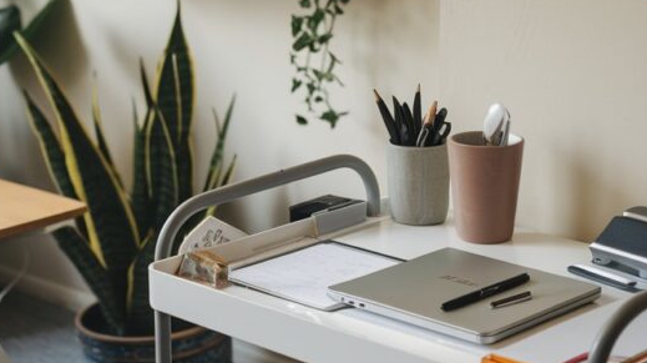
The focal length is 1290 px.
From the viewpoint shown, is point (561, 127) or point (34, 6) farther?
point (34, 6)

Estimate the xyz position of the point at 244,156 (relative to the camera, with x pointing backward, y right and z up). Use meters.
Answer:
(-3.19, -0.19, 0.06)

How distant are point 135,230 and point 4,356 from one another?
549 millimetres

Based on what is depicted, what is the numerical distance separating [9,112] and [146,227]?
885 mm

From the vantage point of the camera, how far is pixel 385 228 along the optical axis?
7.19 feet

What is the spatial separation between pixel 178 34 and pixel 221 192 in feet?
3.41

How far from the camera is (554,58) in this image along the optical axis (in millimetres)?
2159

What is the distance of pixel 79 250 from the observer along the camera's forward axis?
9.81ft

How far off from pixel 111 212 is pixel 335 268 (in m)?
1.16

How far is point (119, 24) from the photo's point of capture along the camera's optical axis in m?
3.38

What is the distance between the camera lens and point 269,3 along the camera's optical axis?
3.02 meters

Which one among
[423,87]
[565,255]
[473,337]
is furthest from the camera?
[423,87]

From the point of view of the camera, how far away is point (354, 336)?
1.70m

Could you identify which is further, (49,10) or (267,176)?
(49,10)

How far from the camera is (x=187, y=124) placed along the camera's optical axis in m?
3.02

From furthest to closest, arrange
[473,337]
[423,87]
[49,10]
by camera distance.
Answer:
[49,10], [423,87], [473,337]

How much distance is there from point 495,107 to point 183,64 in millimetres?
1094

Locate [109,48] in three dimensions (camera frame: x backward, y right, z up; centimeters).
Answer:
(-342, -57, 36)

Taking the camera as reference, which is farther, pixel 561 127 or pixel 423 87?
pixel 423 87

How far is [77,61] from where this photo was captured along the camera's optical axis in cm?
352

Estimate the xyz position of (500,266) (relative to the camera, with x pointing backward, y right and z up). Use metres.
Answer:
(-1.93, 0.26, -0.12)

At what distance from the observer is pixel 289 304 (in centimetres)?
182

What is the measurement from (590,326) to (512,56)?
0.60m
